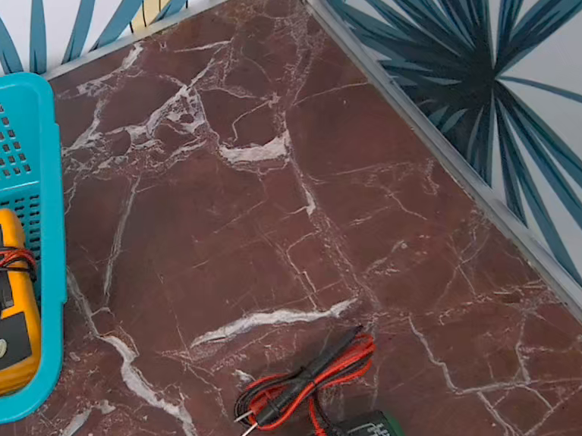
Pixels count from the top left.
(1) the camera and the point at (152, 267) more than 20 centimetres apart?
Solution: Yes.
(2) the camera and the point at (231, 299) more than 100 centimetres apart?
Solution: No.
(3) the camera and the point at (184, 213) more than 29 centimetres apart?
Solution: Yes.
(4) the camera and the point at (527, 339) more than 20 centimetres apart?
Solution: Yes.
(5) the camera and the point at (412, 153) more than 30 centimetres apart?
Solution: Yes.
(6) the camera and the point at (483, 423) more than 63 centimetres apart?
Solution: No.
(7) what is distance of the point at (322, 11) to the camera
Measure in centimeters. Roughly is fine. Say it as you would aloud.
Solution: Sixty-five centimetres.
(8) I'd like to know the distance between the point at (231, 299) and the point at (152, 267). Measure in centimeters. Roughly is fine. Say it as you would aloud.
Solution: Seven centimetres.
